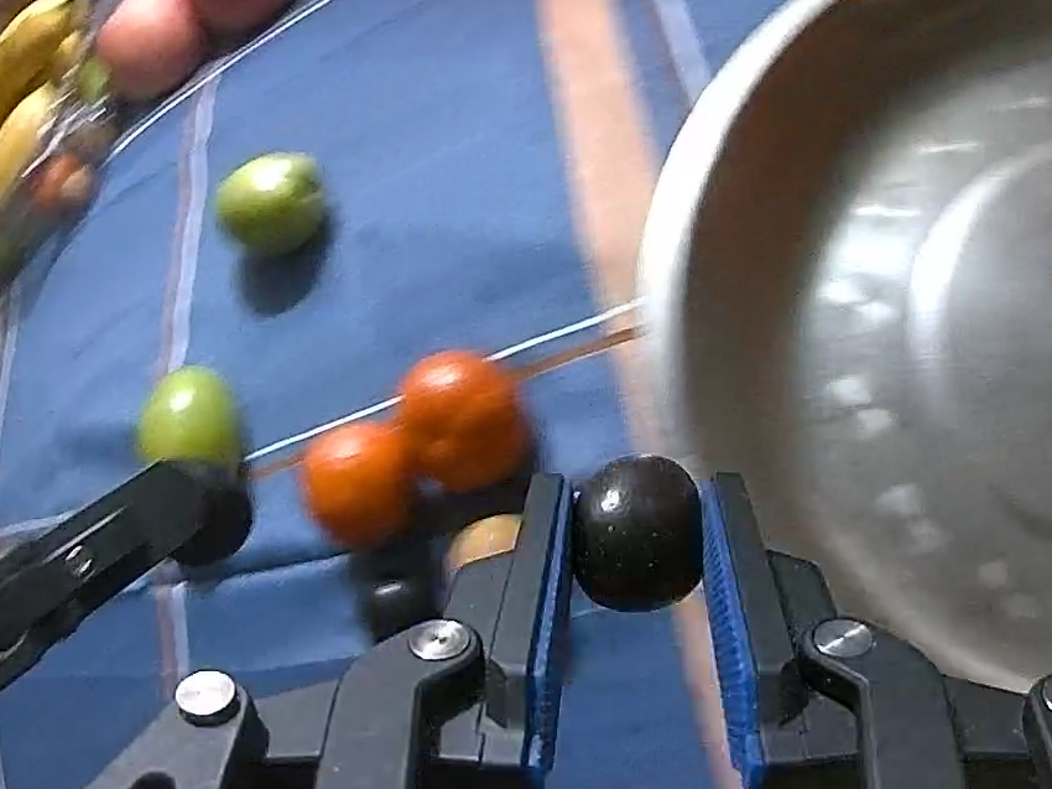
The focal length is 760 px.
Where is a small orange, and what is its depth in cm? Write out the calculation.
Location: (462, 414)
Edges: (442, 352), (483, 485)
Size in the image = √((483 − 442)² + (485 − 352)²) = 139 px
Physical size ≈ 3.6 cm
Depth = focal length × physical size ÷ size in the image = 760 × 3.6 ÷ 139 = 19.7 cm
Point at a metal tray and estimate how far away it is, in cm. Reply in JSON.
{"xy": [1005, 364], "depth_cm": 16.5}
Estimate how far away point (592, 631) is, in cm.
17.6
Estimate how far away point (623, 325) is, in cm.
20.4
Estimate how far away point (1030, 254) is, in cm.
17.2
